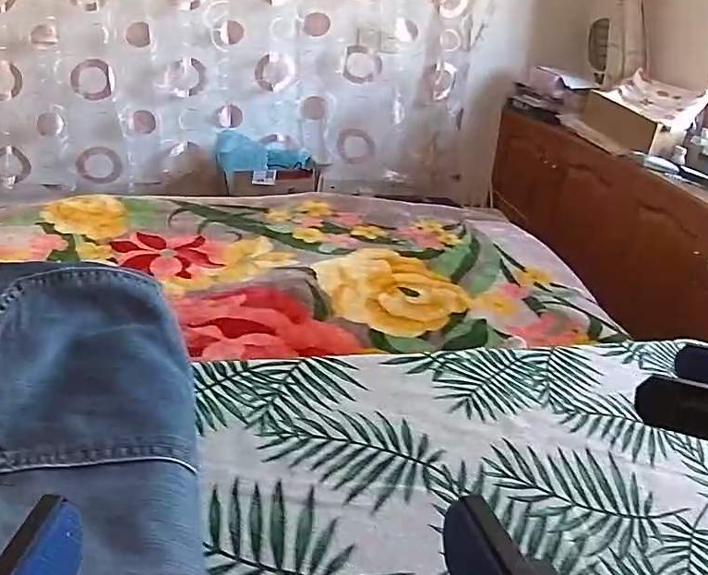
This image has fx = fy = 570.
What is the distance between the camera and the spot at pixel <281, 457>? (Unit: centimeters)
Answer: 29.5 cm.
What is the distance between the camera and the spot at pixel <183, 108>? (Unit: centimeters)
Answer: 181.4 cm.
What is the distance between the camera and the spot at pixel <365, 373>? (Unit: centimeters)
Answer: 37.5 cm.
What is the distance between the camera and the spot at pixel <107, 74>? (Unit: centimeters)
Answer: 166.4 cm.
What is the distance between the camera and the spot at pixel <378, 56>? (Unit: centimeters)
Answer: 191.8 cm.
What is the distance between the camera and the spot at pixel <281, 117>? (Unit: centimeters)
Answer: 194.4 cm.
